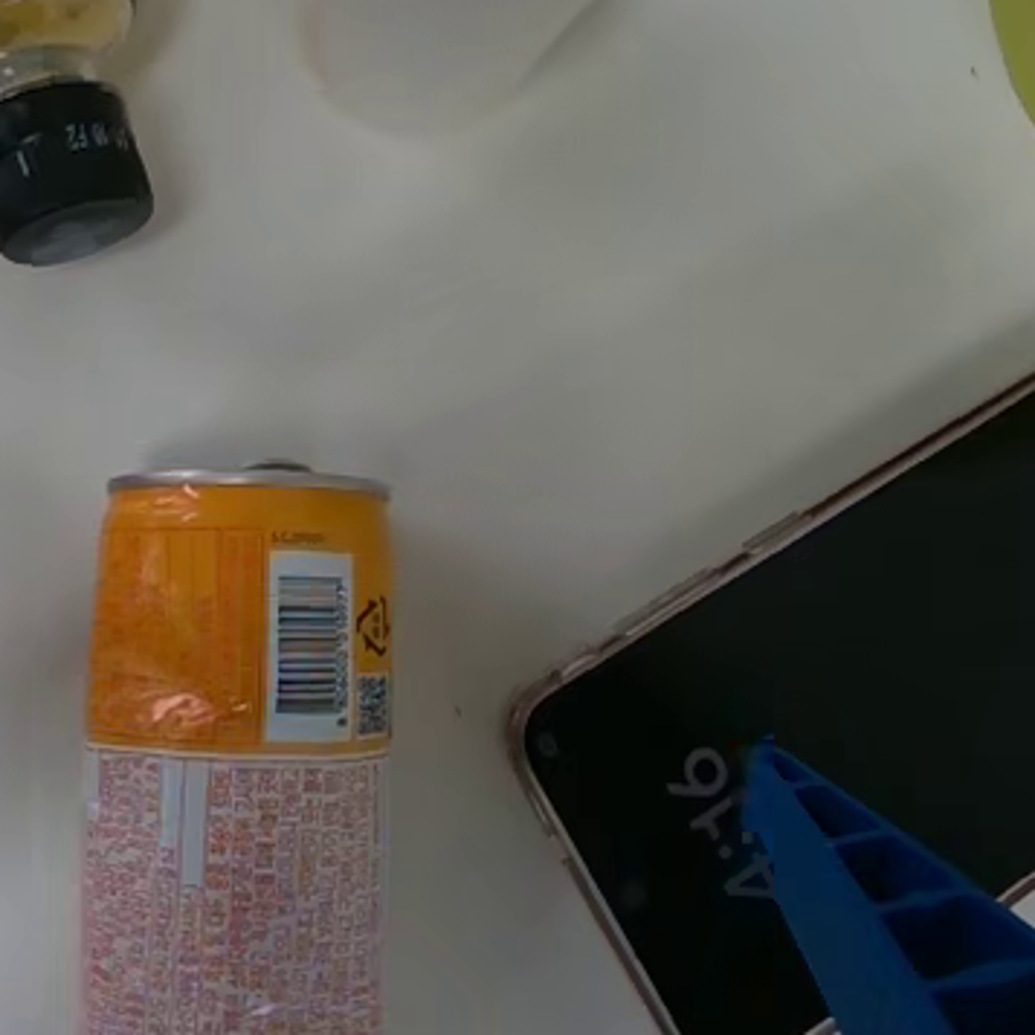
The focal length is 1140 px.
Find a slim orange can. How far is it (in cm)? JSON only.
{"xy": [233, 894], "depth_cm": 17.6}
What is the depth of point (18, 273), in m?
0.238
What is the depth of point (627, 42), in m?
0.261
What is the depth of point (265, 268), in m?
0.244
